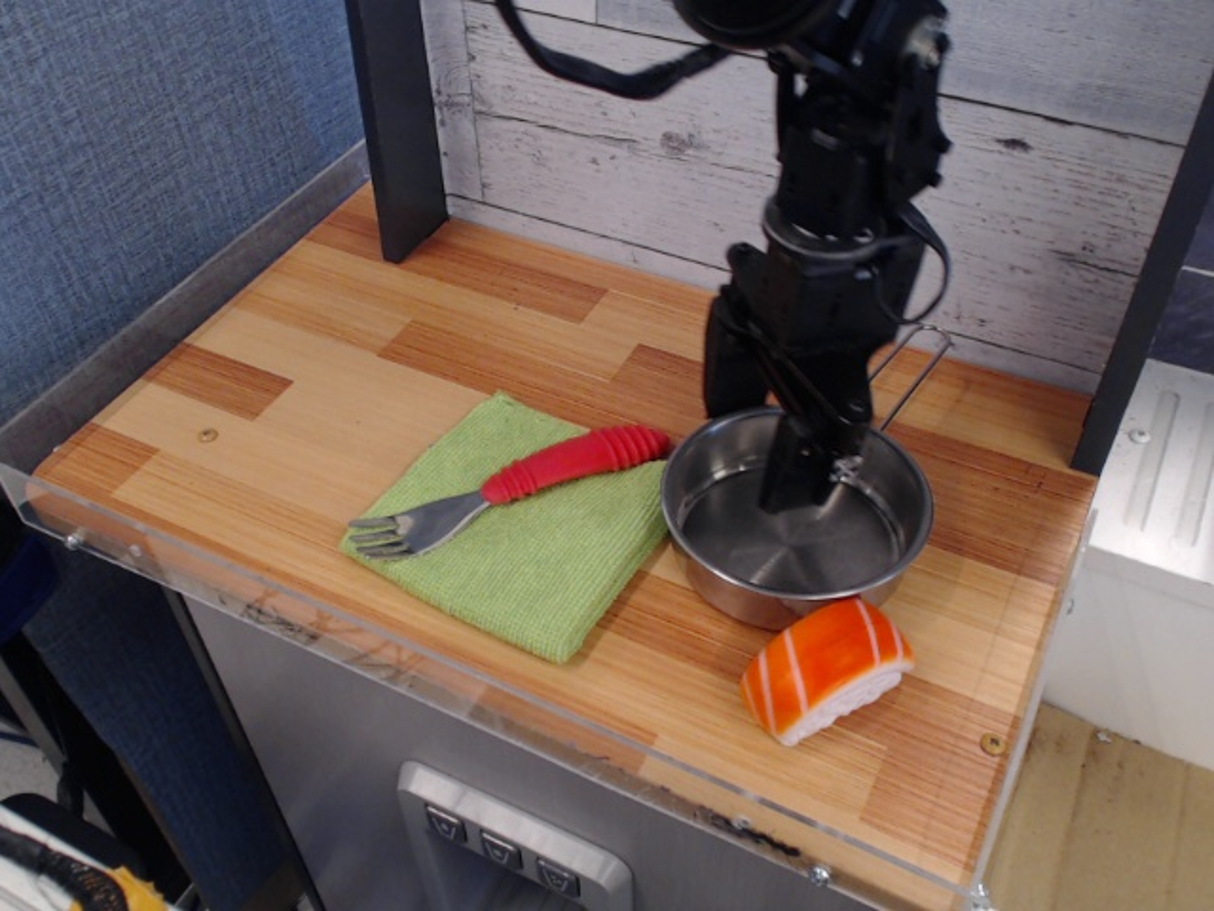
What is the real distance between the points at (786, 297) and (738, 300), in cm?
5.3
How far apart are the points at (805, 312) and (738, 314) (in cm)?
5.6
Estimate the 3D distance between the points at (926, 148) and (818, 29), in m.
0.083
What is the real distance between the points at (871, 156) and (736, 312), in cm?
10.2
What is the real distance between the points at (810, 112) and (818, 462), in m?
0.119
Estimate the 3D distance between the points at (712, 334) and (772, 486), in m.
0.068
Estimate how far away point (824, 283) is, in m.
0.383
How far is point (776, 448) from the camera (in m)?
0.411
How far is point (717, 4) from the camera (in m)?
0.269
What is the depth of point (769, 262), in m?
0.398
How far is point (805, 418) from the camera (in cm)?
39.7
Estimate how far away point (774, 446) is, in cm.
41.2
